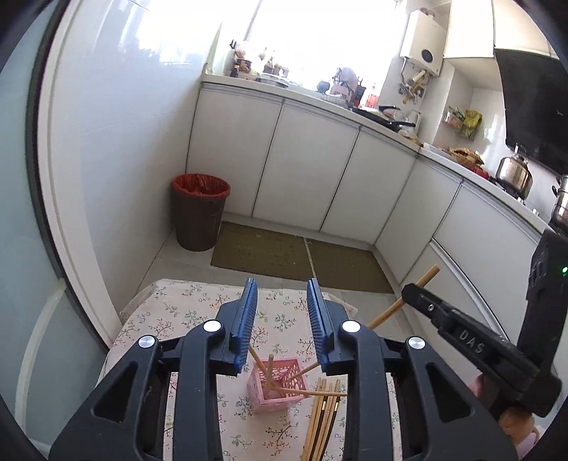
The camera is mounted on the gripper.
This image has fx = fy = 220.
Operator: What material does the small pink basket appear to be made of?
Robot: It appears to be plastic.
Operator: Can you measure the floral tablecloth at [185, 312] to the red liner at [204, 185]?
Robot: About 71.8 cm.
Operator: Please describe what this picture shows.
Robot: A black gripper points toward a small pink basket and several sticks on a patterned cloth in a kitchen with white cabinets, while a hand holds a black device at the right.
